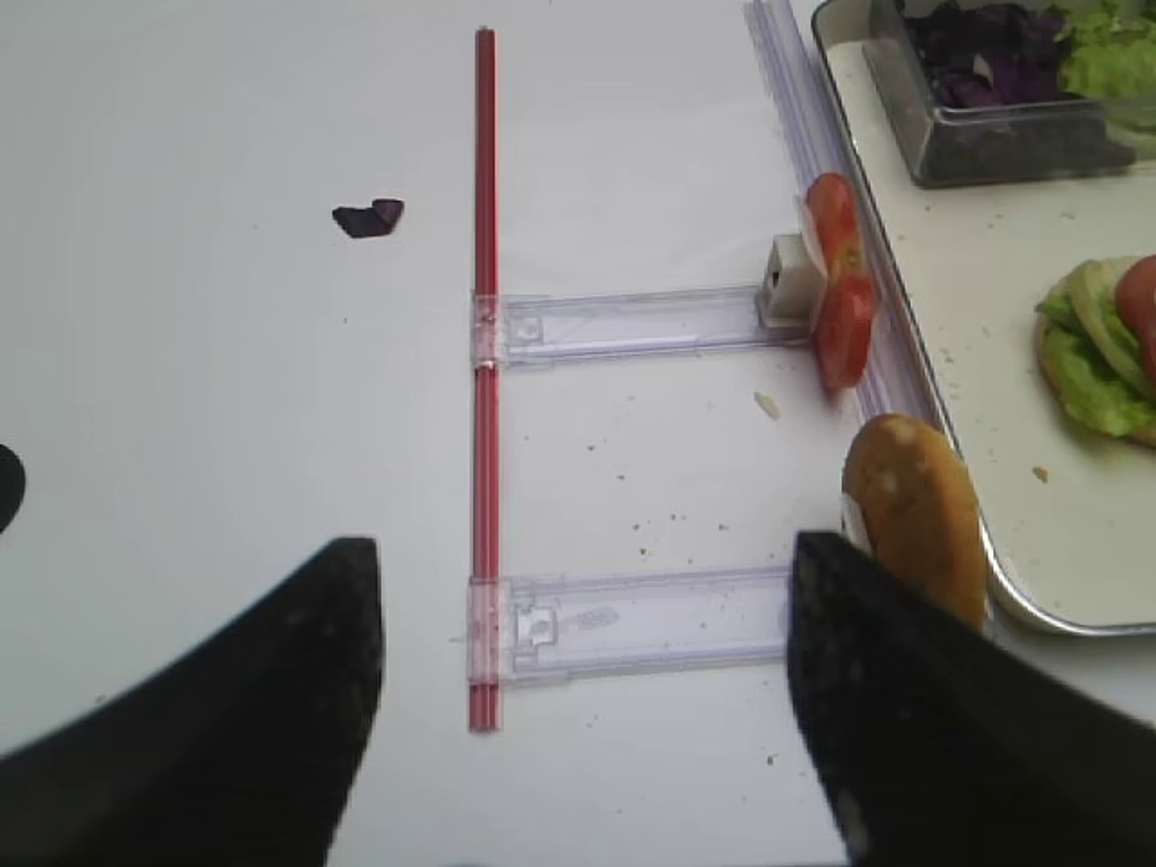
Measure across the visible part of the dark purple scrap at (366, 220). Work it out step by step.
Actual size ≈ 3.2 cm
Endpoints: (340, 226), (402, 213)
Size in the image = √((402 - 340)² + (226 - 213)²) = 63 px
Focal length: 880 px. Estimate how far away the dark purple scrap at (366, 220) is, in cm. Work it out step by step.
Distance = focal length · actual size / size in the image = 880 · 3.2 / 63 = 44.7 cm
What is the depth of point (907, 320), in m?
0.37
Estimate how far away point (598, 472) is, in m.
0.37
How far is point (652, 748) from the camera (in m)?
0.31
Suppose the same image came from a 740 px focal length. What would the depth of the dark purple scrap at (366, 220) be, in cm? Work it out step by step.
Distance = focal length · actual size / size in the image = 740 · 3.2 / 63 = 37.6 cm
